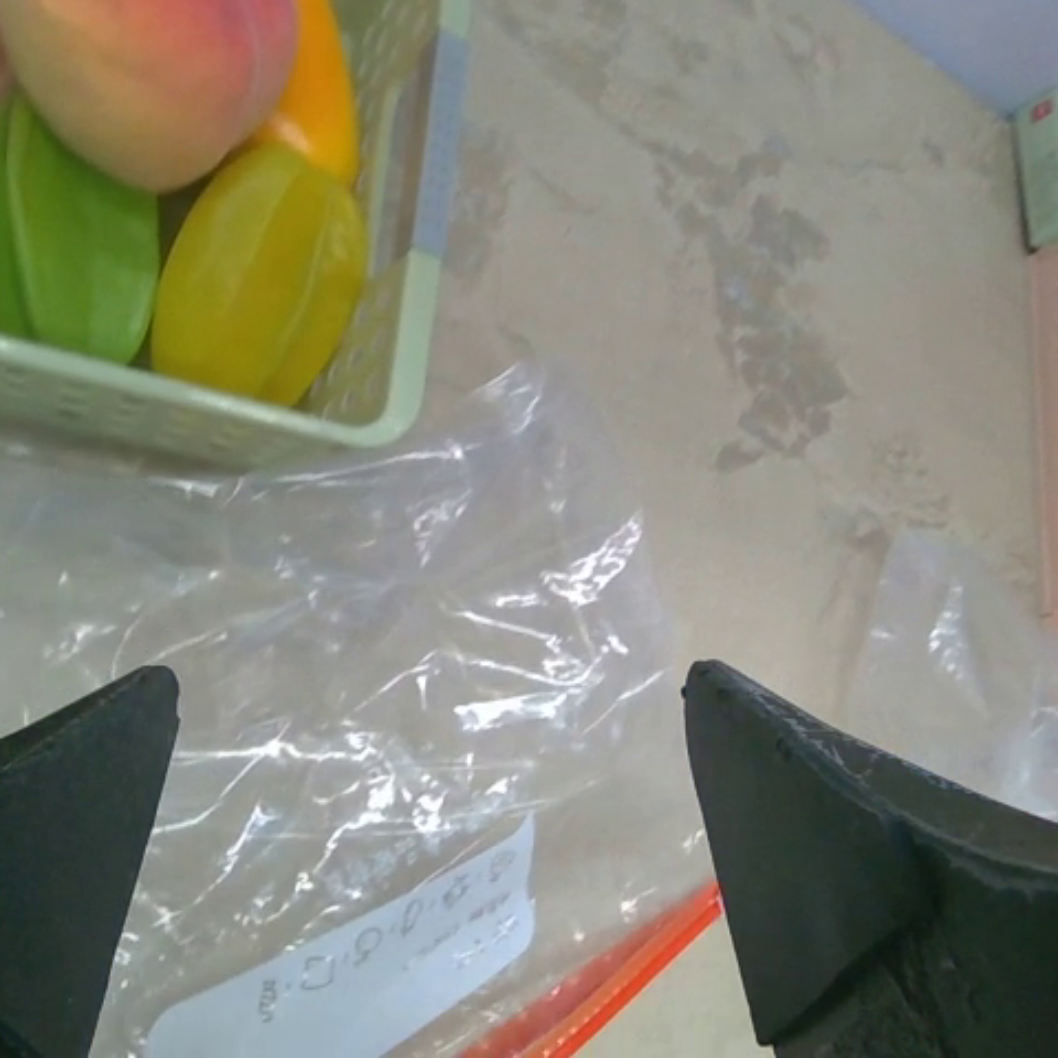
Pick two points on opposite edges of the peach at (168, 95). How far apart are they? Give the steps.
Physical size ≈ 6.3 cm
Edge pixels: (29, 95), (278, 95)
Size in pixels = 278 − 29 = 249 px
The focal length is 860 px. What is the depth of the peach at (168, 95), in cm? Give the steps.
Depth = focal length × physical size ÷ size in pixels = 860 × 6.3 ÷ 249 = 21.8 cm
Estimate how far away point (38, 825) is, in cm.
10.0
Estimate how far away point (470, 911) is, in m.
0.296
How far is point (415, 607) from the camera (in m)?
0.328
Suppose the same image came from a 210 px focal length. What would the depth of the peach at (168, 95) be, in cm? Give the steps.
Depth = focal length × physical size ÷ size in pixels = 210 × 6.3 ÷ 249 = 5.3 cm
